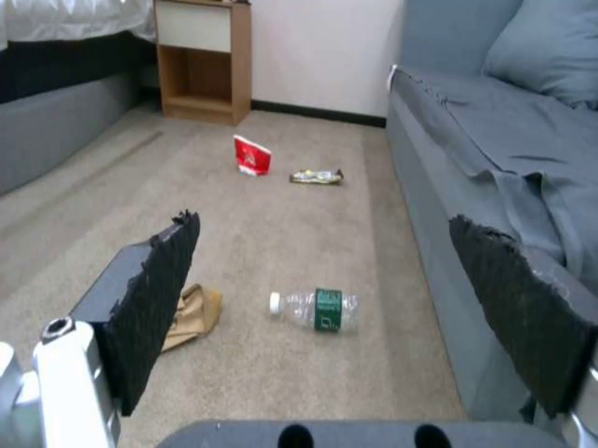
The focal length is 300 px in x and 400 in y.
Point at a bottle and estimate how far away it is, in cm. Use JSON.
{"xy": [324, 310], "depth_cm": 58.4}
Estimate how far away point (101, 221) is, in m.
0.829
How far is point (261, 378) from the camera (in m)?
0.521
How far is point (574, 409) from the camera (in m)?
0.075
